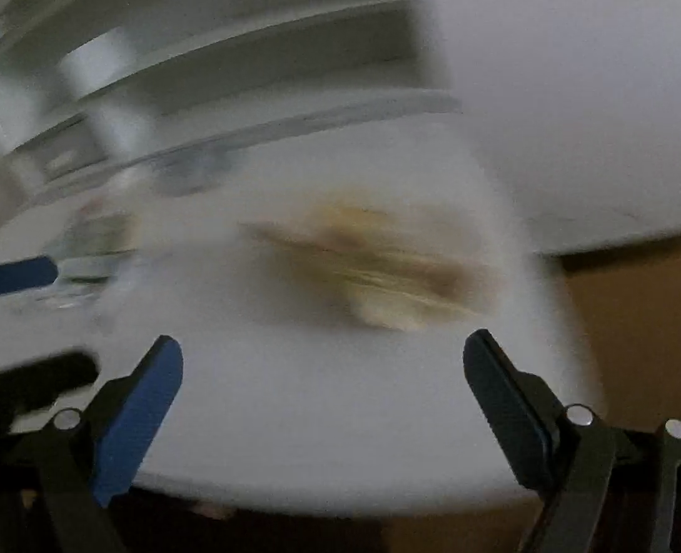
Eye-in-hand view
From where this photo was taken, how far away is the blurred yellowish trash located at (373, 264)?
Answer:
24.3 cm.
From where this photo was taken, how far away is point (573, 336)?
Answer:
82.0 cm.
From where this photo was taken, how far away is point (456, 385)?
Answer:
20.5 cm.
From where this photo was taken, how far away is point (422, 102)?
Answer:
42.5 cm.
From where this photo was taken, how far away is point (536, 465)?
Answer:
6.5 cm.
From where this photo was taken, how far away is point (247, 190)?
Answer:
38.3 cm.
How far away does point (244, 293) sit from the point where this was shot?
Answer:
About 28.7 cm.
